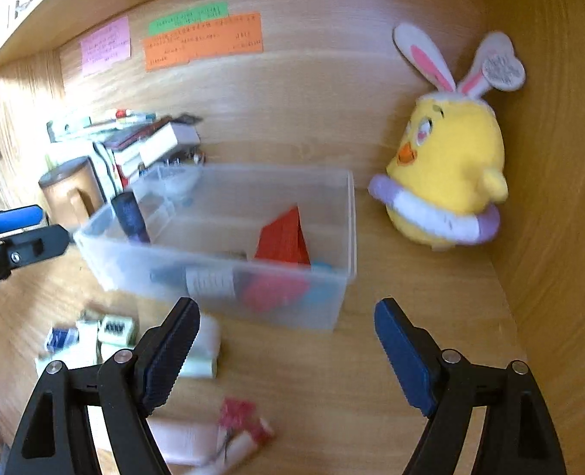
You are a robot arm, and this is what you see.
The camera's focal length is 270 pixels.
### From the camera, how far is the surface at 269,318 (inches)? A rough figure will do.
8

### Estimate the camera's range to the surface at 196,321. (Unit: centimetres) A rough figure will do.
10

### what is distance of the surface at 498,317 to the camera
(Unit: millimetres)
201

